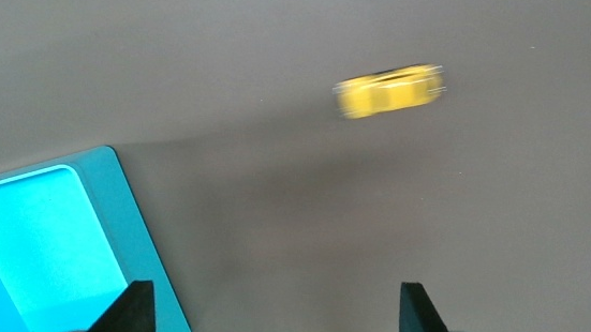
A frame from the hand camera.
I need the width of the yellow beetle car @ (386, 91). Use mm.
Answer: 48 millimetres
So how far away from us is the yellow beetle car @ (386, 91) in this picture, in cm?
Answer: 49.7 centimetres
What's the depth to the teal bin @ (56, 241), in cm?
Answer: 54.9 centimetres
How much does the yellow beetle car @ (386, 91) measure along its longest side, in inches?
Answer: 5.0 inches
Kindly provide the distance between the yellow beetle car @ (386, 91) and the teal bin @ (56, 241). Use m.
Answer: 0.474 metres
